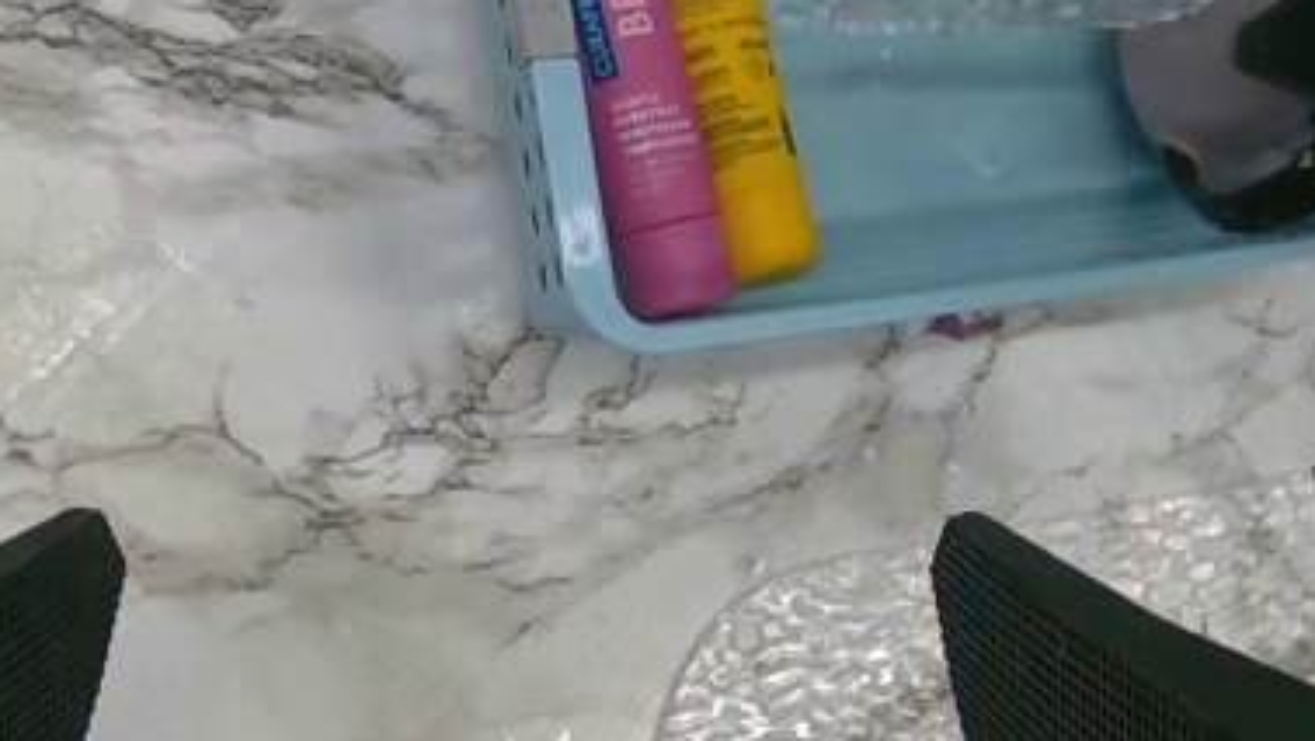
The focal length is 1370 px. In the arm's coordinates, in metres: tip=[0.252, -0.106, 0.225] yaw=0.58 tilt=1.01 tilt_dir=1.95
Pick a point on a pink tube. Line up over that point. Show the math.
Pink tube: at (655, 172)
Where the gripper would land: (299, 526)
Error right in the image ≈ 0.082 m
Error up in the image ≈ 0.090 m
Image right, in the arm's axes = (cos(yaw), sin(yaw)) = (cos(0.58), sin(0.58)) = (0.836, 0.548)
Image up, in the arm's axes = (-sin(yaw), cos(yaw)) = (-0.548, 0.836)
Move = error right · image right + error up · image up = 0.082 · (0.836, 0.548) + 0.090 · (-0.548, 0.836) = (0.019, 0.120) m
New position = tip + move = (0.252, -0.106) + (0.019, 0.120) = (0.271, 0.014) m
Length of the move = √(0.019² + 0.120²) = 0.121 m
Lined up to begin with (within 0.02 m)? 0.121 ≥ 0.02, so no
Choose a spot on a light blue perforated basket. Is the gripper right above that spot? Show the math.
Light blue perforated basket: at (979, 165)
Where the gripper would land: (299, 526)
Error right in the image ≈ 0.202 m
Error up in the image ≈ 0.110 m
Image right, in the arm's axes = (cos(yaw), sin(yaw)) = (cos(0.58), sin(0.58)) = (0.836, 0.548)
Image up, in the arm's axes = (-sin(yaw), cos(yaw)) = (-0.548, 0.836)
Move = error right · image right + error up · image up = 0.202 · (0.836, 0.548) + 0.110 · (-0.548, 0.836) = (0.109, 0.203) m
New position = tip + move = (0.252, -0.106) + (0.109, 0.203) = (0.361, 0.097) m
Length of the move = √(0.109² + 0.203²) = 0.230 m
Lined up (within 0.02 m)? 0.230 ≥ 0.02, so no
